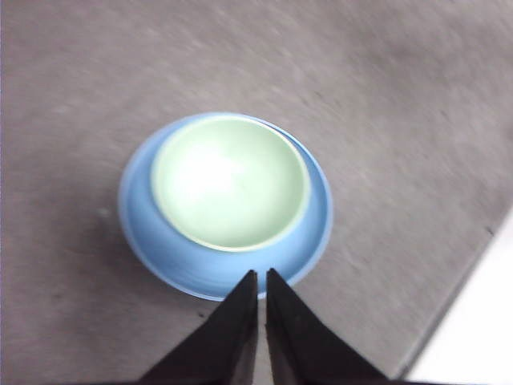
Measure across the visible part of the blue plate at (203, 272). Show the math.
Real size ≈ 19.8 cm
Opposite edges: (120, 214), (330, 197)
Apparent size = sqrt((330 - 120)^2 + (214 - 197)^2) = 211 px
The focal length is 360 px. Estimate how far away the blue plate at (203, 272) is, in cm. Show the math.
Distance from the camera = focal length * real size / apparent size = 360 * 19.8 / 211 = 33.8 cm
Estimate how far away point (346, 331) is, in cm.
33.2
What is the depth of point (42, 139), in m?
0.39
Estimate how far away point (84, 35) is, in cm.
46.2
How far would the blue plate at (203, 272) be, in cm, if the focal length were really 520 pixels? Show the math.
Distance from the camera = focal length * real size / apparent size = 520 * 19.8 / 211 = 48.8 cm
